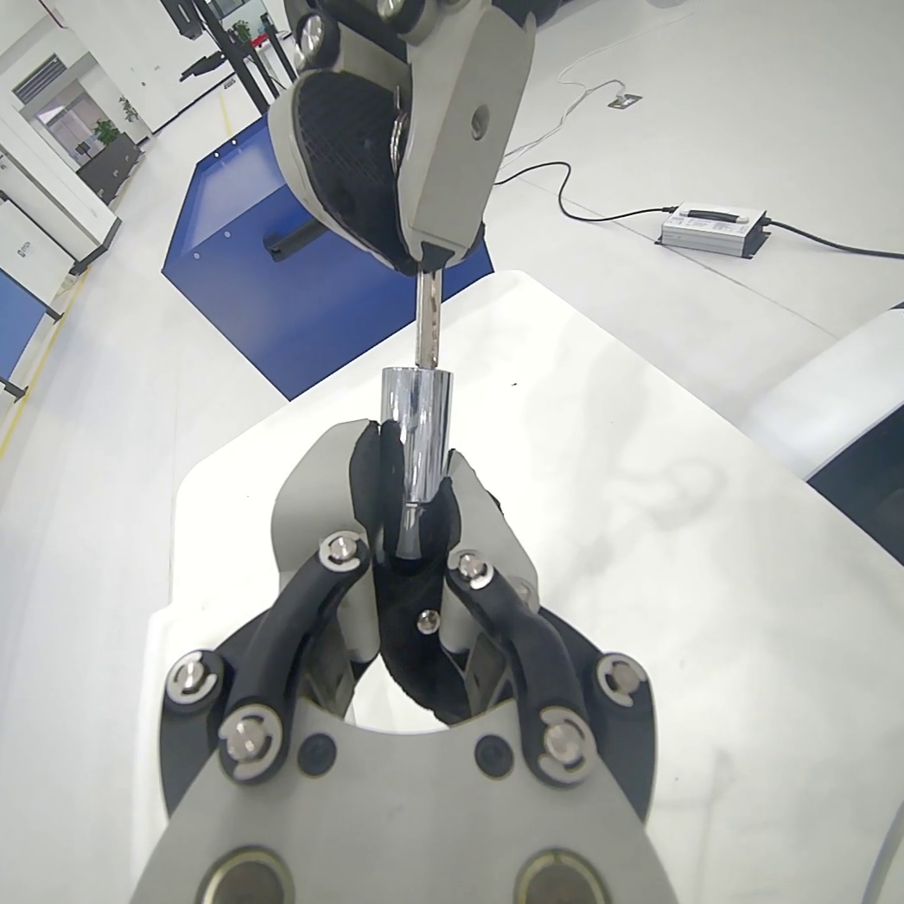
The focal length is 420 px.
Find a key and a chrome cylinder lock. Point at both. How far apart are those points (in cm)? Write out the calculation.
Key: at (429, 326), depth ~ 11.0 cm
Chrome cylinder lock: at (419, 417), depth ~ 11.5 cm
Gap in the image plane ~ 2.4 cm
Depth gap = 11.5 - 11.0 = 0.5 cm
Total distance = sqrt(gap in the image plane**2 + depth gap**2) = sqrt(2.4**2 + 0.5**2) = 2.5 cm
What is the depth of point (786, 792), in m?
0.21
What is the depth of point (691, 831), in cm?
22.2
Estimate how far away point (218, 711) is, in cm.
6.9
